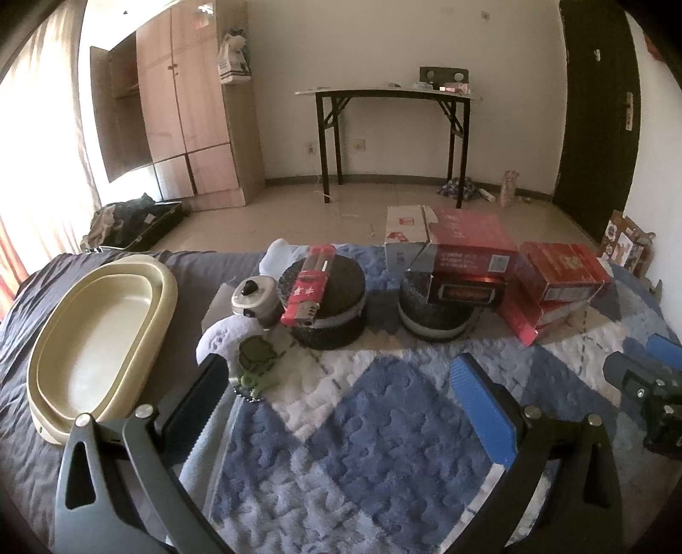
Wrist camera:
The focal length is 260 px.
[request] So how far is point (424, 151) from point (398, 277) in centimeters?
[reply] 178 cm
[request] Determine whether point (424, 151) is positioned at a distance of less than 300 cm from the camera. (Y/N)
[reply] Y
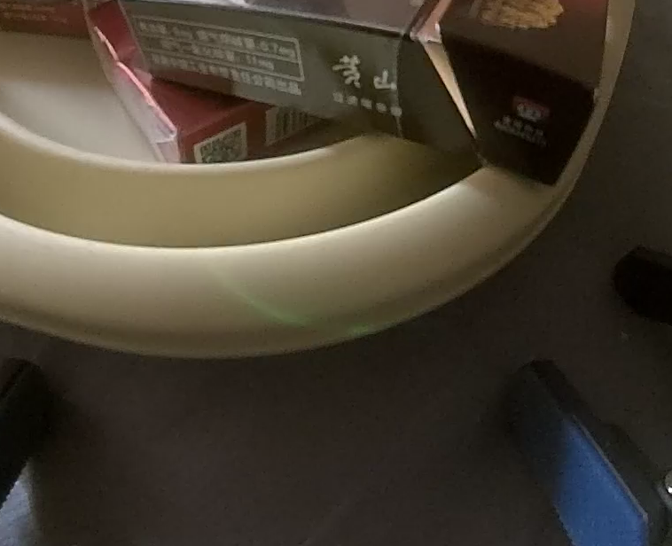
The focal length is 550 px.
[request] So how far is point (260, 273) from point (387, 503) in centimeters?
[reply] 6 cm
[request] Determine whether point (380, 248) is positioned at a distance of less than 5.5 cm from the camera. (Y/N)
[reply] N
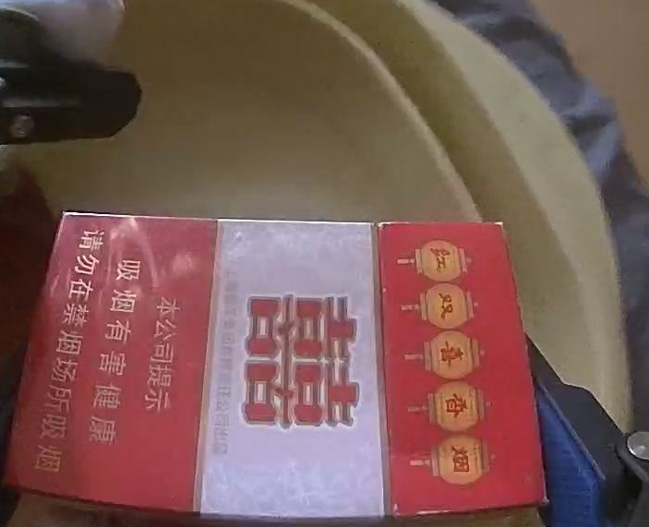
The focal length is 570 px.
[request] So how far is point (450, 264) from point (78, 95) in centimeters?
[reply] 10 cm
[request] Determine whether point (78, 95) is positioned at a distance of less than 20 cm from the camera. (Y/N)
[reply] Y
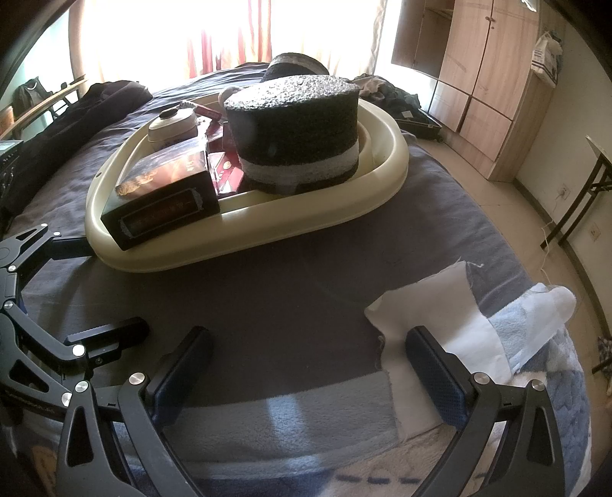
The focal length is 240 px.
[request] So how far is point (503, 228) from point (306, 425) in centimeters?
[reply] 129 cm
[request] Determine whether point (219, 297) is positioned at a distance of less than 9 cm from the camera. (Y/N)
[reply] N
